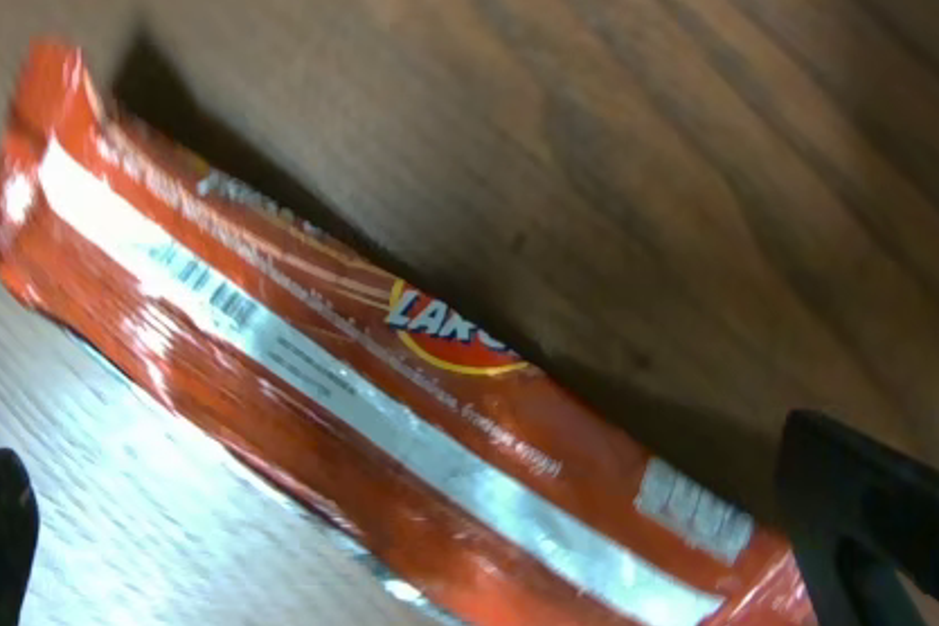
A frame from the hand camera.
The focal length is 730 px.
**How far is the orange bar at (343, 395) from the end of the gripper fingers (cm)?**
4.2 cm

